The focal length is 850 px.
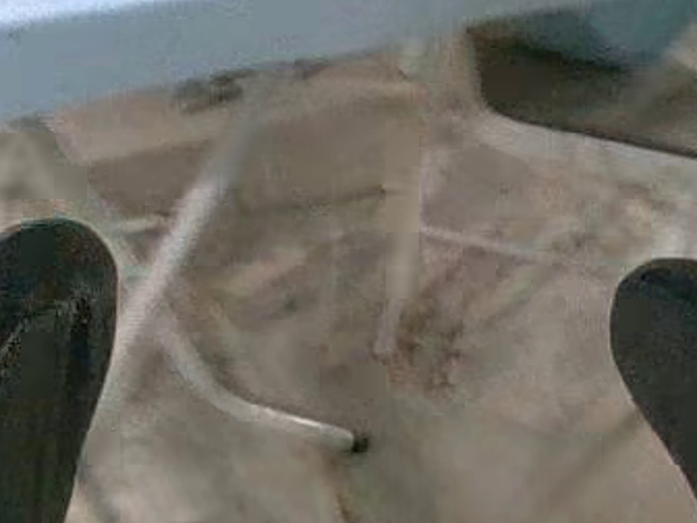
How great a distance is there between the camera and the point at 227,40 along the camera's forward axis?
359 millimetres

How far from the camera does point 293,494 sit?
1.040 meters

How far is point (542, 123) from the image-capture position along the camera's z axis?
1.034 m

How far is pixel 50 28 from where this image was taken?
304 millimetres

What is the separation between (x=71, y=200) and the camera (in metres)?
0.664

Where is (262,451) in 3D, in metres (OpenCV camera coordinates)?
(-0.112, 0.244, 1.082)

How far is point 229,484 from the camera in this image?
3.390 ft

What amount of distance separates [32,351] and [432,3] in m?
0.393

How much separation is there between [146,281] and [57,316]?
662 mm

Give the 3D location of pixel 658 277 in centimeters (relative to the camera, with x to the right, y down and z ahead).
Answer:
(3.6, 0.2, 9.9)

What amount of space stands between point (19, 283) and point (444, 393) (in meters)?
1.178

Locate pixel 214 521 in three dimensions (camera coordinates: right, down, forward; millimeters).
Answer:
(-159, 306, 990)

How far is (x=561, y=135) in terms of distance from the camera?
1.033 meters

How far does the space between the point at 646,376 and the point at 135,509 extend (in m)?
0.966

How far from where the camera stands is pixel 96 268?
0.090 m

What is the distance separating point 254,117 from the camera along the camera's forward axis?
671mm
